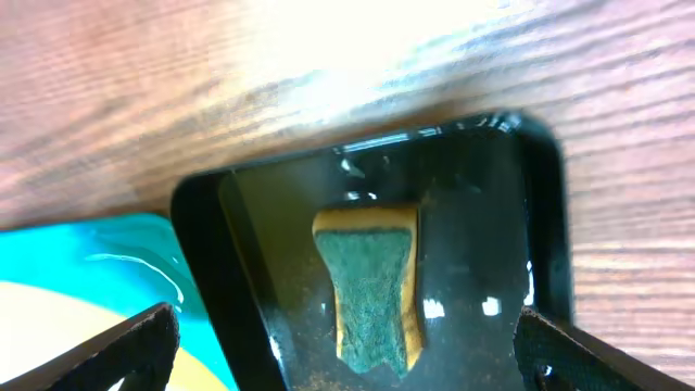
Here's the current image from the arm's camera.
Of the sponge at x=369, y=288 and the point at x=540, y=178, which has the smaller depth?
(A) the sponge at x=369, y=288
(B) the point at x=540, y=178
(B) the point at x=540, y=178
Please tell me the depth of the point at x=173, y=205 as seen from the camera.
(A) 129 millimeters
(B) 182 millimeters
(B) 182 millimeters
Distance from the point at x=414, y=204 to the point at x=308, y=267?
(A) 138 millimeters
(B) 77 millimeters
(B) 77 millimeters
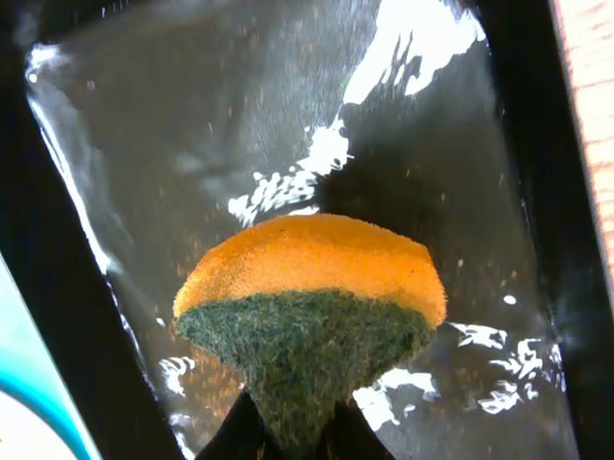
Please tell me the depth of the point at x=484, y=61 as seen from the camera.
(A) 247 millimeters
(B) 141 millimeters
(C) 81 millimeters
(B) 141 millimeters
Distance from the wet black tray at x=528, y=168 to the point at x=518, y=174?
7 millimeters.
